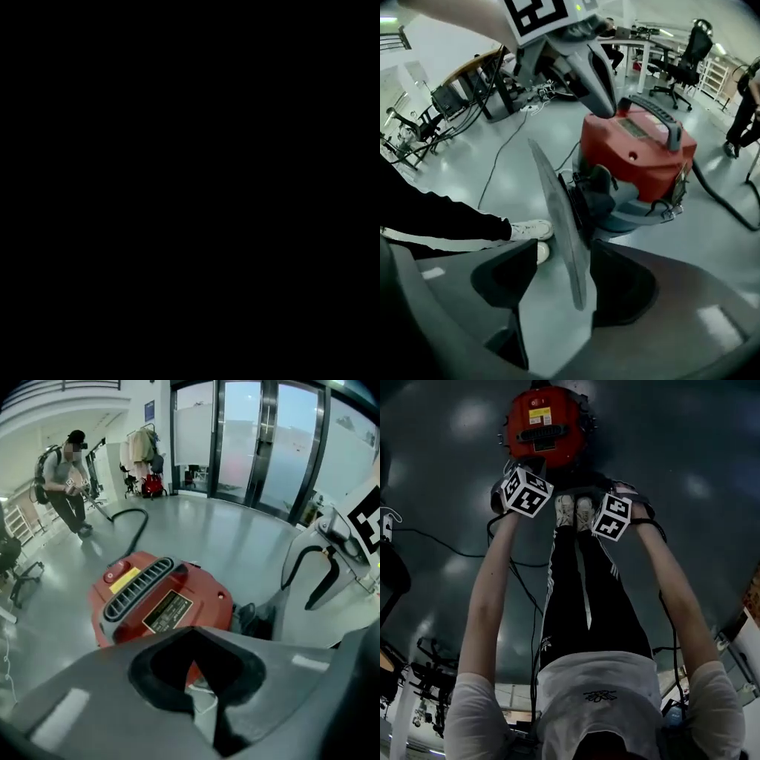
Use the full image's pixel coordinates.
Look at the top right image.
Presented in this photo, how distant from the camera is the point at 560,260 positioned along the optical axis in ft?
1.621

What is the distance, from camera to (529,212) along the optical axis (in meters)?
0.583

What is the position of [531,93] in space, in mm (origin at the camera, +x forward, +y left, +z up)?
(1379, 590, 1516)

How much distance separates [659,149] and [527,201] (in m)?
0.617

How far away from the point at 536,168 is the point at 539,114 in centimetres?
70.2

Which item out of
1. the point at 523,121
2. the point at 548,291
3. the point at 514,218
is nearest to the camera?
the point at 548,291

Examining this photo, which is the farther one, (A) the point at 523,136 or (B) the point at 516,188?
(A) the point at 523,136

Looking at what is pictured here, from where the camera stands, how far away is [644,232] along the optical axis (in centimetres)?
50.0

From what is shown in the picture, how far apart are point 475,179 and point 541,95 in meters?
1.236

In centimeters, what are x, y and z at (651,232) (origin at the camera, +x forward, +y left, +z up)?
(49.3, -41.3, -21.6)

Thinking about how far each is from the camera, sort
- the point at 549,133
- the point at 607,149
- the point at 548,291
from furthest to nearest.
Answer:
the point at 549,133 > the point at 548,291 > the point at 607,149

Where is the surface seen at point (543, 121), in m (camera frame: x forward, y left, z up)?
(0.930, 0.240, 0.631)

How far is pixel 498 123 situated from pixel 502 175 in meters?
0.848

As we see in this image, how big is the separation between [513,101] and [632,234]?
85.02 inches

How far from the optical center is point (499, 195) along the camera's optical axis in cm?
64.9

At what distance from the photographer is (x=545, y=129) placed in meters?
0.866

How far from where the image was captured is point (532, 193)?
2.061ft

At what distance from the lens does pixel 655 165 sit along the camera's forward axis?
0.408 ft

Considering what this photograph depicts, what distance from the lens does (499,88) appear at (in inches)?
36.32

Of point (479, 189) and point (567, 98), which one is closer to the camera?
point (479, 189)

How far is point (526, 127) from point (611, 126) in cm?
100.9

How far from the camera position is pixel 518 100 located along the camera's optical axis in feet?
4.291
